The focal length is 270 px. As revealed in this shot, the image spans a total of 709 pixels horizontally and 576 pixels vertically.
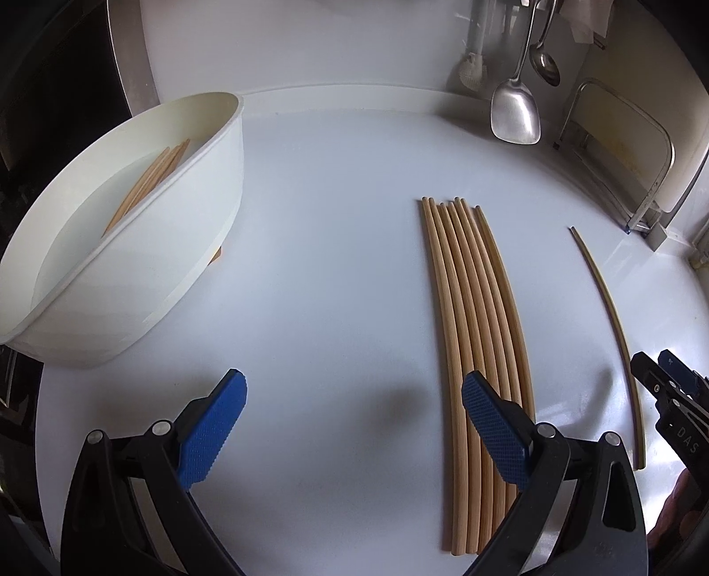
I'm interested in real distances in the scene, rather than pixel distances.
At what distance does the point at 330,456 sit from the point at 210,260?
146 mm

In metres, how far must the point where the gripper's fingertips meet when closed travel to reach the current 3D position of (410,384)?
0.030

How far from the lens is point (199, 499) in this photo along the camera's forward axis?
9.1cm

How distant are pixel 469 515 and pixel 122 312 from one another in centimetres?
19.8

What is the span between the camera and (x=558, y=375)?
13.0 centimetres

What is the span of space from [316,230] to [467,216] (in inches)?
4.73

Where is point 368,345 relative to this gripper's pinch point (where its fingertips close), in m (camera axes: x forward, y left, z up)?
(0.012, -0.008, 0.010)

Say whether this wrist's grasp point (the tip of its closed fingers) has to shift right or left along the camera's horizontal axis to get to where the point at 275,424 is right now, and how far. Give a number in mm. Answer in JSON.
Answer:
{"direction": "left", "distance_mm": 38}

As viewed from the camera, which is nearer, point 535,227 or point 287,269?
point 287,269

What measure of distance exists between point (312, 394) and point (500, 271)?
14.4 cm

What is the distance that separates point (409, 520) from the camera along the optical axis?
0.093 metres

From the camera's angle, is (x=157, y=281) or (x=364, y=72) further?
(x=364, y=72)

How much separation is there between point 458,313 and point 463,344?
0.020 meters

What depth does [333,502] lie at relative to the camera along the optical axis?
9.8 centimetres

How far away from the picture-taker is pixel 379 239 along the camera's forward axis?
18.4 cm

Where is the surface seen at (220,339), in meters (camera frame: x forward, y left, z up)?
(0.140, 0.076, -0.023)

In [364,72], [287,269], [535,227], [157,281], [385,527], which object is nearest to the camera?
[385,527]

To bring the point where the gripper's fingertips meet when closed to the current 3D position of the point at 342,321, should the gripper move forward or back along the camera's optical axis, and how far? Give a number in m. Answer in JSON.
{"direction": "forward", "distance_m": 0.019}

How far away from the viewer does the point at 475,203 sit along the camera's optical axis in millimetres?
213

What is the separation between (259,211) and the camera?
0.198 meters

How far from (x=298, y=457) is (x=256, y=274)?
0.366 ft

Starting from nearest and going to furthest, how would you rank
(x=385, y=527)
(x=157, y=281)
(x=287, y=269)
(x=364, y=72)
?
1. (x=385, y=527)
2. (x=157, y=281)
3. (x=287, y=269)
4. (x=364, y=72)

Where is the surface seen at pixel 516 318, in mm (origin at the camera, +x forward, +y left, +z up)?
(148, -102, -13)

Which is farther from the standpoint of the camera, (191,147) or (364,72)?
(364,72)

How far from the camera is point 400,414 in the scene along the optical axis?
0.402ft

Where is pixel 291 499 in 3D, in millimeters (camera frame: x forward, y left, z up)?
(97, 29, -93)

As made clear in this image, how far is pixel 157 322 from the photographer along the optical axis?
5.33 inches
